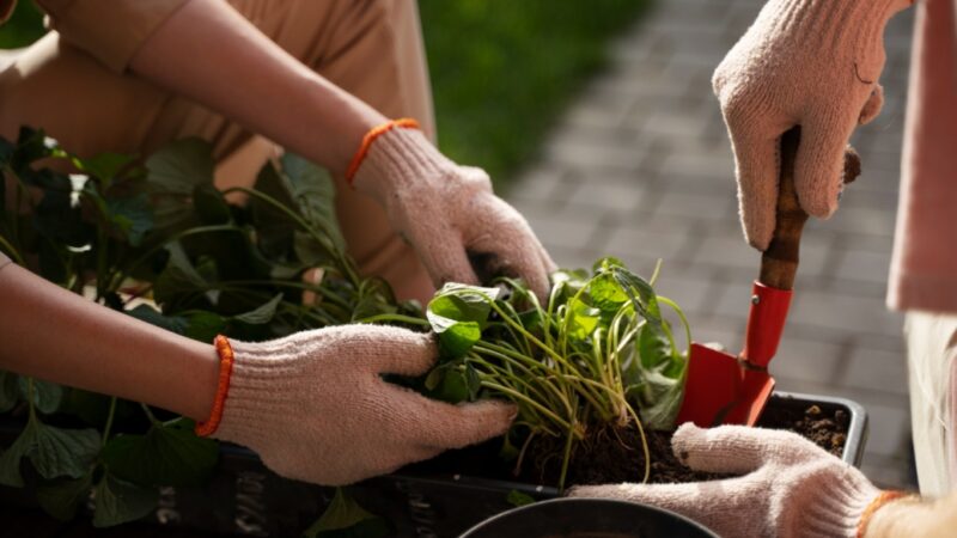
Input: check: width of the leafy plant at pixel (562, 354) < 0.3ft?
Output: Nope
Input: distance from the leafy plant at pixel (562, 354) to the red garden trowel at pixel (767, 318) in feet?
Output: 0.5ft
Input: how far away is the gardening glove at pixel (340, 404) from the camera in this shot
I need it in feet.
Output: 4.0ft
